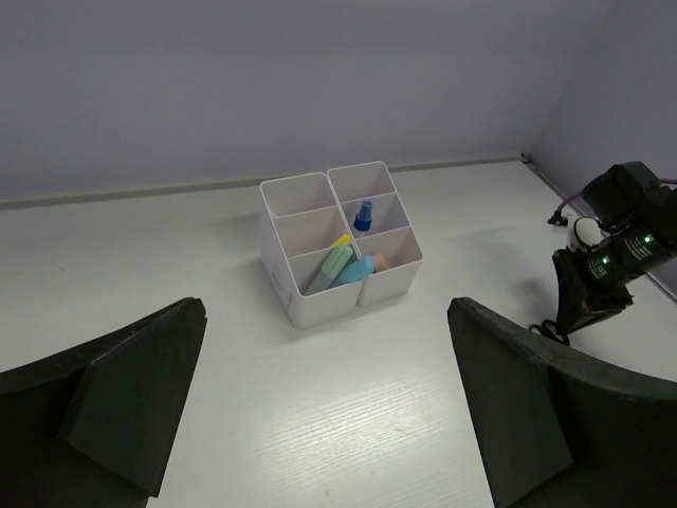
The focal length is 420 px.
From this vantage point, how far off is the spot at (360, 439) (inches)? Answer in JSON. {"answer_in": 17.9}
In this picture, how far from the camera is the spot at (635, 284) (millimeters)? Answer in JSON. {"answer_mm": 716}
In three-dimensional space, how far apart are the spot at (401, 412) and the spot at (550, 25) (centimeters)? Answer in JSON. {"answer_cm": 74.4}
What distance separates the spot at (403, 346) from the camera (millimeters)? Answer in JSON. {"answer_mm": 550}
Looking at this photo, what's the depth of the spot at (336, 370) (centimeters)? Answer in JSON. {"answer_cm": 51.0}
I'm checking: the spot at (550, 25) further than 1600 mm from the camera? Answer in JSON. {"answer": false}
